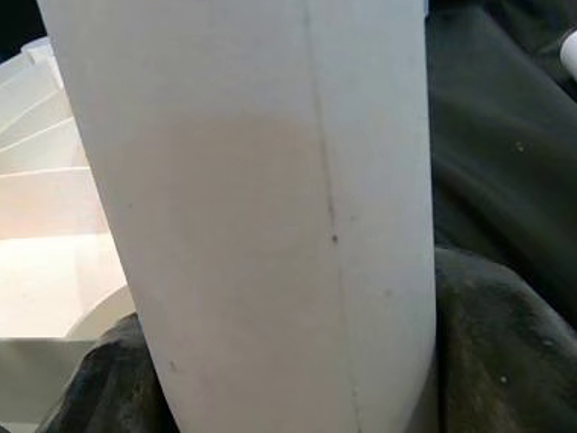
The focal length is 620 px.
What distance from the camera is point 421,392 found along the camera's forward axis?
6.8 cm

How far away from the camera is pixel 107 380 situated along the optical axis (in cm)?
6.6

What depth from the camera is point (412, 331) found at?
0.063 meters

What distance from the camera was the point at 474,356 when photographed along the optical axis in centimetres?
6.7

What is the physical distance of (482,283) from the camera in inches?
2.92

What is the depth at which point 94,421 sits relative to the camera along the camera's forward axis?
6.1cm

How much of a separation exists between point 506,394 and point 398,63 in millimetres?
34

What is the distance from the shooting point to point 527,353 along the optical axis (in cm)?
6.3

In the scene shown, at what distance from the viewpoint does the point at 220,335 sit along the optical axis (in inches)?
2.28

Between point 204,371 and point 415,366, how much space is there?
0.073ft

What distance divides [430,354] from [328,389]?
0.013m

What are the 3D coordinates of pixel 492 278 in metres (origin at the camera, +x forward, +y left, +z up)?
(0.075, -0.025, -0.008)

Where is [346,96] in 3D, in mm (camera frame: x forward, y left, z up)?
(53, -5, 10)

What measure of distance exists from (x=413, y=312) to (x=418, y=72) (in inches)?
0.93

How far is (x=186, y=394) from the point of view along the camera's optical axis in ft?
0.205

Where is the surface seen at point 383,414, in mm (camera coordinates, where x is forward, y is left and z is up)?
(65, -10, -21)
